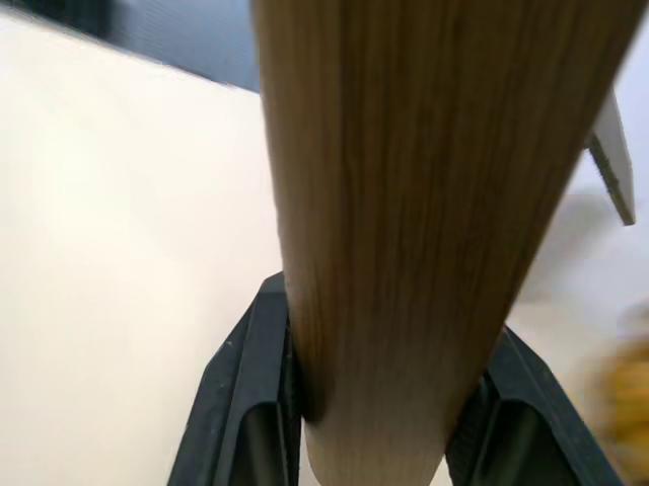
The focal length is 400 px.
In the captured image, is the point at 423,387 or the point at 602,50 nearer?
the point at 602,50

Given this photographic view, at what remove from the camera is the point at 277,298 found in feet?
0.235

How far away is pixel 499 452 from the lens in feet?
0.199

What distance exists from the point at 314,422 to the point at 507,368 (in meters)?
0.034

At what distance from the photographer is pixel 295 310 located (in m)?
0.058

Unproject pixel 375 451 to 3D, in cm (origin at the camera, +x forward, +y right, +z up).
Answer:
(7.2, 1.0, -3.8)

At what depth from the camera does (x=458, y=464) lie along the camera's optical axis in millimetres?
68

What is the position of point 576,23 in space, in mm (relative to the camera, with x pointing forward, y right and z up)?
(35, 23, 20)

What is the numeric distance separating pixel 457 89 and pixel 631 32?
17mm

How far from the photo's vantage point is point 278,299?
7.1 cm

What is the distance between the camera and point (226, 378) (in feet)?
0.197

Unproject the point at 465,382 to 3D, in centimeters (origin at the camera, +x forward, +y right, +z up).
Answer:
(6.0, 2.2, -2.1)

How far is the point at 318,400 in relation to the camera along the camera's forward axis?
6.6cm

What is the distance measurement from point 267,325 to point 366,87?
0.138 feet

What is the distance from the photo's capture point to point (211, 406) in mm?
57

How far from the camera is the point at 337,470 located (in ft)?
0.264

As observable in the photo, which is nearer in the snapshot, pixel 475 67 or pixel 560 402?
pixel 475 67

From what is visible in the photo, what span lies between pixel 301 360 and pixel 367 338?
0.54 inches

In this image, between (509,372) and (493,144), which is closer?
(493,144)

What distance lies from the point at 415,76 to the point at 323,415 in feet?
0.180

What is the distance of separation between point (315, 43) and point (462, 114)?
0.016 metres
